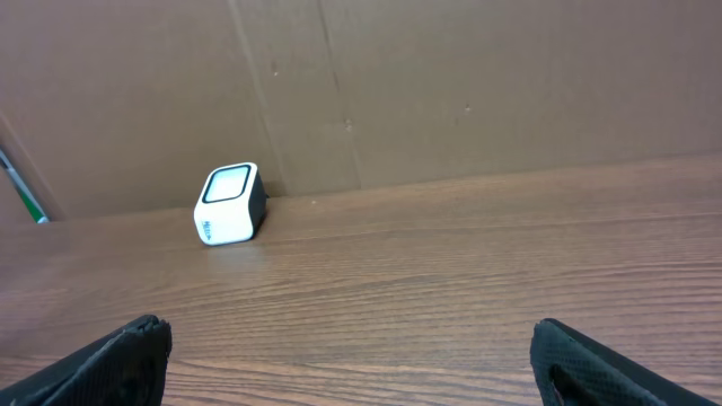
Checking: how far is pixel 300,353 from my camera right now in inches? -> about 13.4 inches
Does pixel 653,288 appear deeper in the image than pixel 335,232? Reply YES or NO. -> NO
i need the depth for pixel 561,82
I need it in inches. -> about 20.6 inches
Please give distance of pixel 522,68 from pixel 335,232. I need it in inches. -> about 14.2 inches
How far off is pixel 255,326 from whoever took this picture in inches? -> about 15.3 inches
quick q: pixel 522,68 farther from cam than pixel 99,336? Reply YES or NO. -> YES
Q: distance between pixel 561,82 and pixel 99,336 in inches? -> about 27.0 inches
